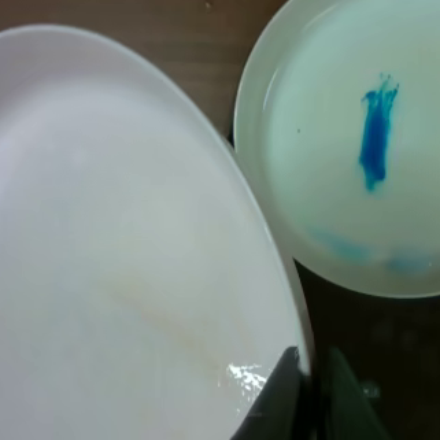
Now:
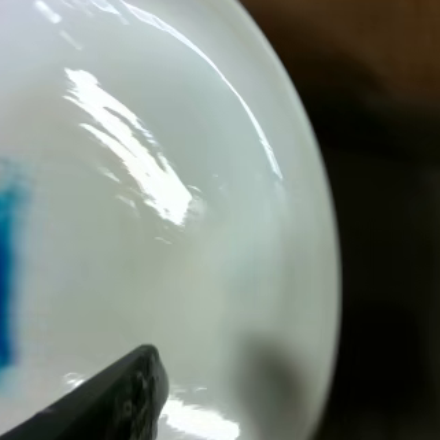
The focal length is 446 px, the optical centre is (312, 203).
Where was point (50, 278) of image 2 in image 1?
[408, 139]
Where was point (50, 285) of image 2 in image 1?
[408, 143]
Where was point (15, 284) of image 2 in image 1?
[387, 141]
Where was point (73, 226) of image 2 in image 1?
[424, 112]
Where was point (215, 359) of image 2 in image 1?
out of view
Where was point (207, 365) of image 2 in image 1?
out of view
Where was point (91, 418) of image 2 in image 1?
on the gripper
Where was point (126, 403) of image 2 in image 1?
on the gripper
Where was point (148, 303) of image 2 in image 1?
out of view
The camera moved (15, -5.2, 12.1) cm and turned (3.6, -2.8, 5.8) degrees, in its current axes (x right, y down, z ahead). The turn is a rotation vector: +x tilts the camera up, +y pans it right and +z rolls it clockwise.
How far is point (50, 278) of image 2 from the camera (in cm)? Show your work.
Same point in image 1: (408, 139)
Lens distortion: small
Corrected for the turn = (408, 139) rotated by (-3.6, 2.8, -5.8) degrees = (425, 156)
Parallax in x = 425 - 50 = 375 px
Pixels from centre = 425 - 312 = 113 px
Depth = (focal length × move right - pixels from centre × move ahead) / parallax = (446 × 15 - 113 × 12.1) / 375 = (6690 - 1367.3) / 375 = 5322.7 / 375 = 14.2 cm
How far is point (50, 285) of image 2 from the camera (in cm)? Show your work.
Same point in image 1: (408, 143)
Lens distortion: small
Corrected for the turn = (408, 143) rotated by (-3.6, 2.8, -5.8) degrees = (425, 160)
Parallax in x = 425 - 50 = 375 px
Pixels from centre = 425 - 312 = 113 px
Depth = (focal length × move right - pixels from centre × move ahead) / parallax = (446 × 15 - 113 × 12.1) / 375 = (6690 - 1367.3) / 375 = 5322.7 / 375 = 14.2 cm
